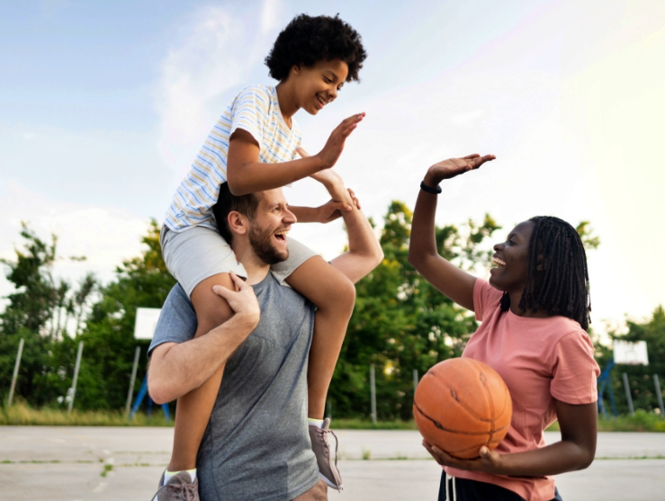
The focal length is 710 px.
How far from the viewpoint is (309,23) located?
126 inches

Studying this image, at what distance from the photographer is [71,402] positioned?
28.1 meters

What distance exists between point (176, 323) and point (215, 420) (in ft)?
1.11

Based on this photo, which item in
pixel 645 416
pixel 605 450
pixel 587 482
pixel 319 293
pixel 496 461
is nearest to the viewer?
pixel 496 461

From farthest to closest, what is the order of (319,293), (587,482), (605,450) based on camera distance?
(605,450) → (587,482) → (319,293)

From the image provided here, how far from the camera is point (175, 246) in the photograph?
266 centimetres

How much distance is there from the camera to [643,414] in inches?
1310

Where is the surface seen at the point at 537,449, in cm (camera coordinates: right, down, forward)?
(67, 65, 233)

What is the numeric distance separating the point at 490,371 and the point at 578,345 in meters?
0.29

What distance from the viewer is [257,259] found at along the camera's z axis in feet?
8.48

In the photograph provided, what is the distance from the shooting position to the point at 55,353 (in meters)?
32.3

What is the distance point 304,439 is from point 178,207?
1.02 m

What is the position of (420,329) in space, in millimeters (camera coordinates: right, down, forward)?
(4396, 3936, 35559)

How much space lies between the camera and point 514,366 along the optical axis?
2.40 meters

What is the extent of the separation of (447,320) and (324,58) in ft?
110

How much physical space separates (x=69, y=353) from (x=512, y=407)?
32.6 m

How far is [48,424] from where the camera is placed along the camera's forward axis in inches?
967

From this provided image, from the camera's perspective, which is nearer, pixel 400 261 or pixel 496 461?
pixel 496 461

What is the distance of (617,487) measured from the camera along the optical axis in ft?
35.0

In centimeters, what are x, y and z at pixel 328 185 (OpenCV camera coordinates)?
(-2, -27, 293)

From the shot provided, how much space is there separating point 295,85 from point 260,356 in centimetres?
126

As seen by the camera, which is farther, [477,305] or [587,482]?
[587,482]

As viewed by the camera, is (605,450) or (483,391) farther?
(605,450)
